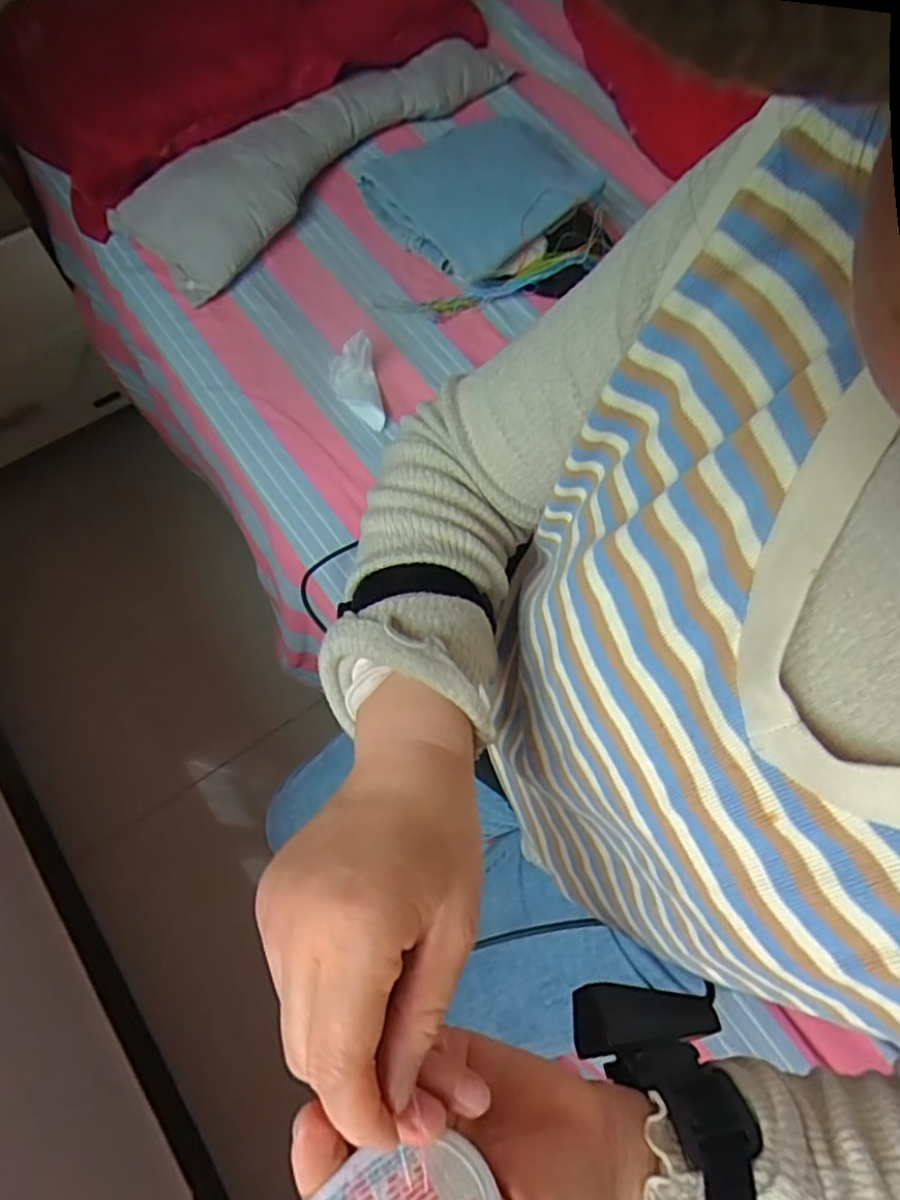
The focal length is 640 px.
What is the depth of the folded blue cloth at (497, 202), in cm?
82.0
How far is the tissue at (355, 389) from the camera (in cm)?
73.4
